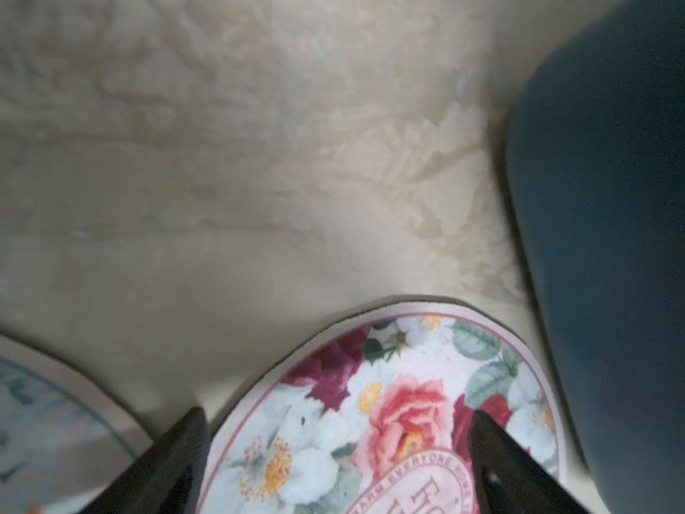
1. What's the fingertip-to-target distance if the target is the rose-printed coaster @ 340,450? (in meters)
0.017
